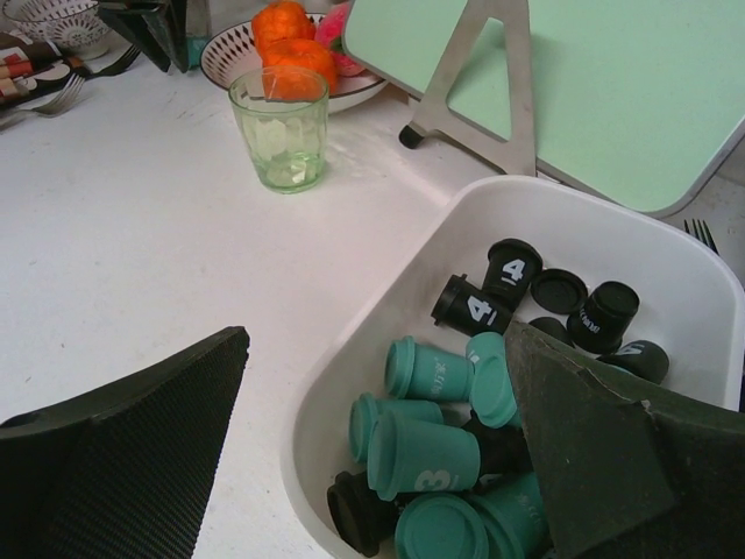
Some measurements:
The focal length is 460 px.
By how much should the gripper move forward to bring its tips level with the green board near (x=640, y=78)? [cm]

19.8 cm ahead.

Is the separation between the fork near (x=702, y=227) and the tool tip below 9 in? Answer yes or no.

no

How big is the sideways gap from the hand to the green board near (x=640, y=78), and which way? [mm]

Maybe 171 mm right.

